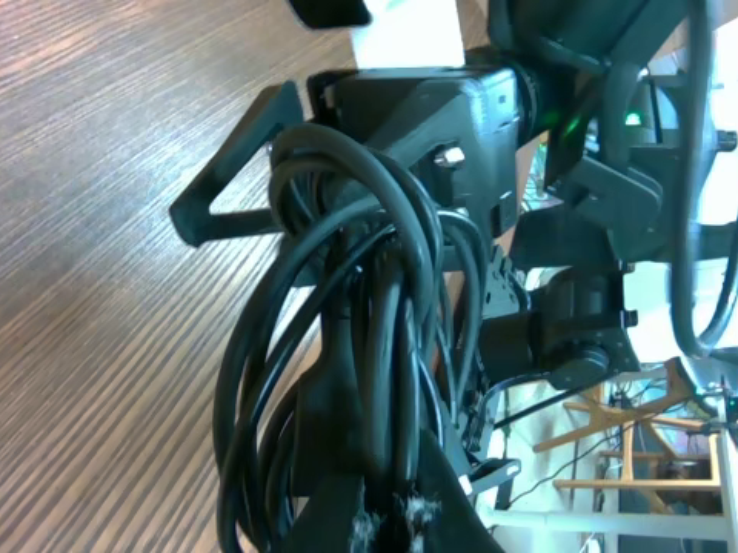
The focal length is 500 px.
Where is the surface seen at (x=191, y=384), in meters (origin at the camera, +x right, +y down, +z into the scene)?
(-0.100, 0.061, 0.286)

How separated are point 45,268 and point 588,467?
2559mm

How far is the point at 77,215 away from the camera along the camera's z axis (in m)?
0.266

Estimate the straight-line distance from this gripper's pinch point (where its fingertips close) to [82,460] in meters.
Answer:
0.207

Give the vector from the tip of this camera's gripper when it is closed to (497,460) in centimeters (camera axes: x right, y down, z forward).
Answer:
(10.9, 12.7, 33.5)

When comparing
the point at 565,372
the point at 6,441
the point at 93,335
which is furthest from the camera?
the point at 565,372

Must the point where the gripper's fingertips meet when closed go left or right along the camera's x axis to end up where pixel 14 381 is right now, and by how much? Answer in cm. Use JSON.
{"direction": "left", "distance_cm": 16.3}

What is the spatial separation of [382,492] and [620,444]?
107.67 inches

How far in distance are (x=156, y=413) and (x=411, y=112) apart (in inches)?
8.40

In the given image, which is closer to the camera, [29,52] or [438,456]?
[438,456]

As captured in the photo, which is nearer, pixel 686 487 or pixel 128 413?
pixel 128 413

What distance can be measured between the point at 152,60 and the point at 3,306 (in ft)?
0.580

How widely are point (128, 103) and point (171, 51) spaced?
0.183ft

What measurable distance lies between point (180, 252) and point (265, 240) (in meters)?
0.063

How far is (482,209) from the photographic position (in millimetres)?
169

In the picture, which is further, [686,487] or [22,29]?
[686,487]

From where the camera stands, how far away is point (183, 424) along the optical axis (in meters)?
0.277

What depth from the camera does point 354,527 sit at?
6.1 centimetres

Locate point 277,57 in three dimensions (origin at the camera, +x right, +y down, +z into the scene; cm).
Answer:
(-7.3, -17.5, 40.1)

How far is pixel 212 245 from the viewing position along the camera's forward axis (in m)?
0.318

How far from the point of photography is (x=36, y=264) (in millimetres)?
247

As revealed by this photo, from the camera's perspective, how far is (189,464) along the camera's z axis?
274 millimetres

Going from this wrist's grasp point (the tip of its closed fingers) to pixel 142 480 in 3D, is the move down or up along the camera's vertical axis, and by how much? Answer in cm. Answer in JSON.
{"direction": "down", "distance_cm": 6.9}

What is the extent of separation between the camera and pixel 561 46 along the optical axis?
0.185 m

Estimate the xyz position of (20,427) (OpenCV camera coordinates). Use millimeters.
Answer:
(-154, 67, 226)

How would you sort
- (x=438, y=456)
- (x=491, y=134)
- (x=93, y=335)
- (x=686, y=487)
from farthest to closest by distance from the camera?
(x=686, y=487)
(x=93, y=335)
(x=491, y=134)
(x=438, y=456)

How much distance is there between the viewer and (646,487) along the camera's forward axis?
6.665ft
